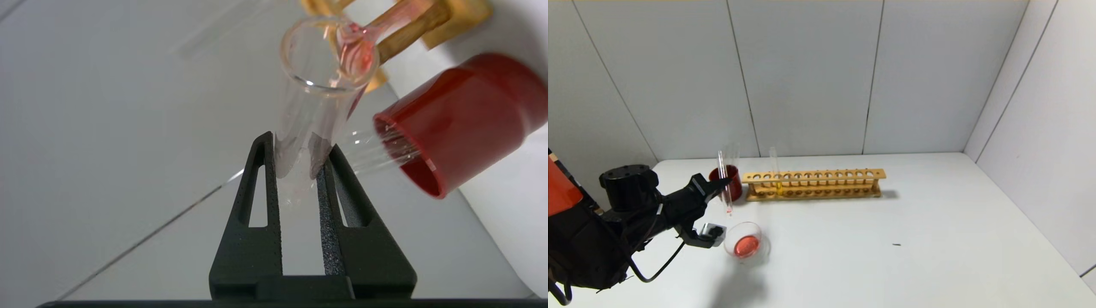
[INFO] estimated depth of the dark red cup at [453, 115]: 7.1in
[INFO] closer one (the surface at [409, 127], the surface at [109, 43]): The surface at [409, 127]
[INFO] the surface at [483, 293] range from camera: 16.9in
[INFO] depth of the surface at [425, 188]: 9.0in
